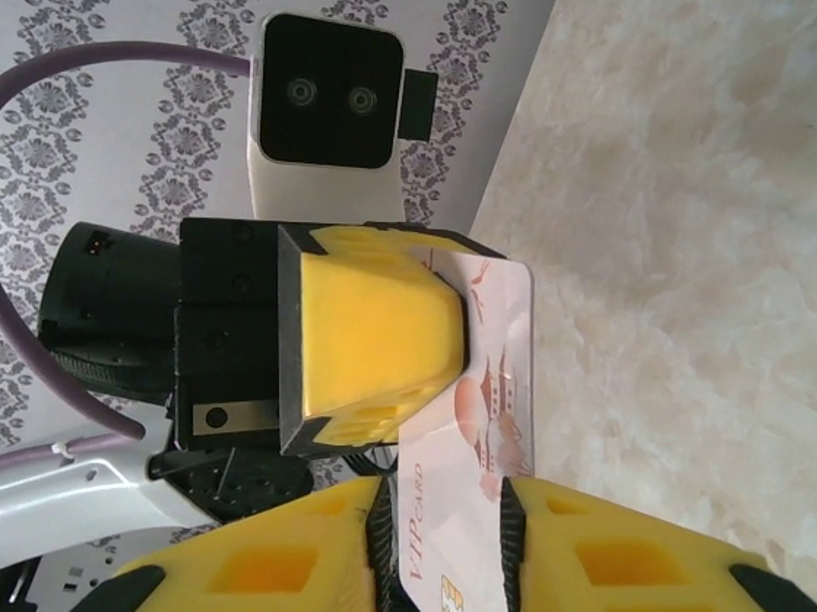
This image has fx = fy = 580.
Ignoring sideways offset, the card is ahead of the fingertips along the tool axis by 1.8 cm.
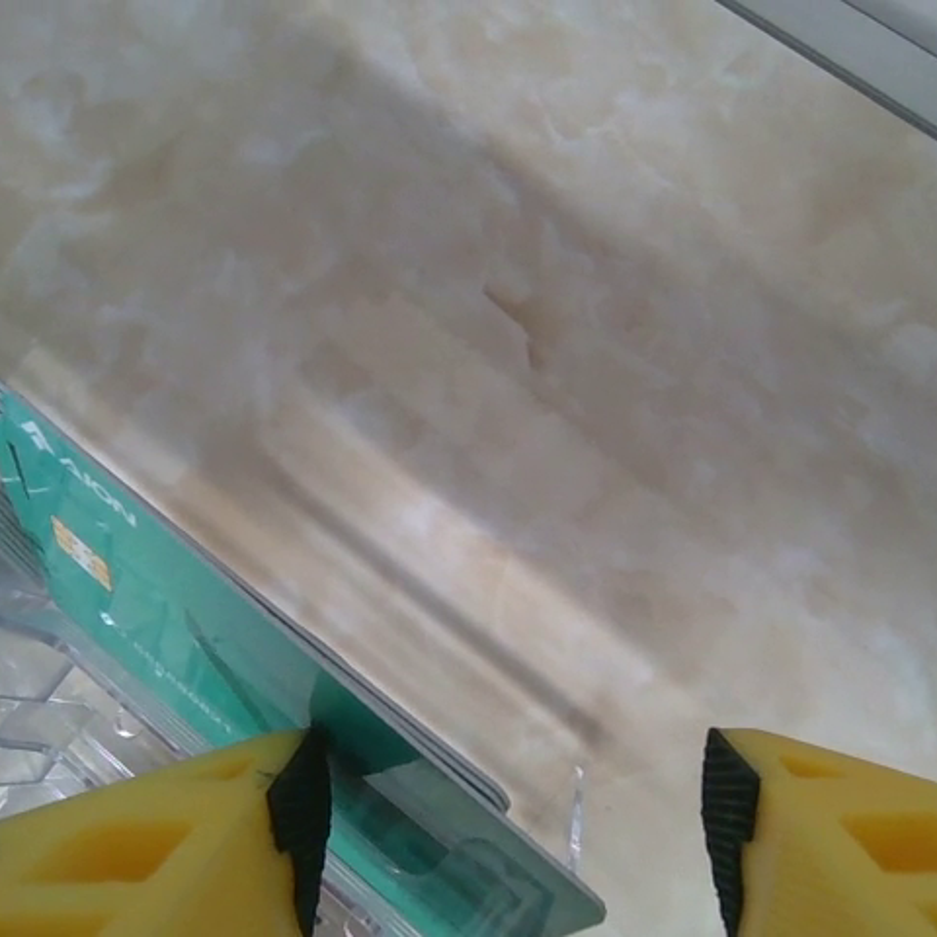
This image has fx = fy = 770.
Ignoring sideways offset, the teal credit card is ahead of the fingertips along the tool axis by 0.8 cm.
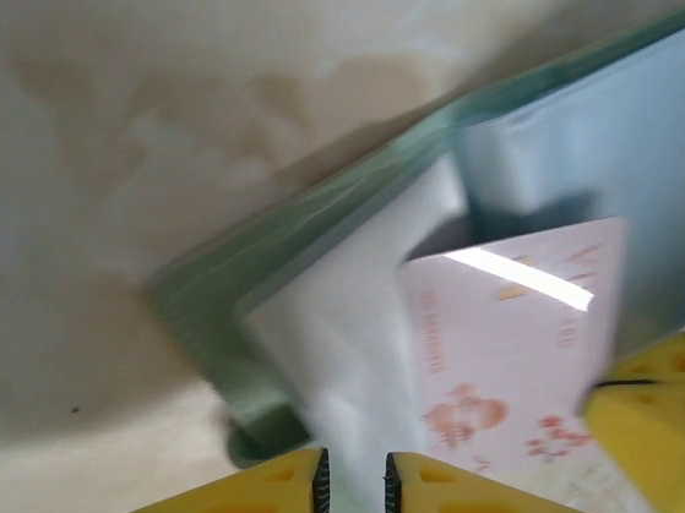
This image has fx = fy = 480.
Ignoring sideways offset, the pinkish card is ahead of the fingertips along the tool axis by 3.9 cm.
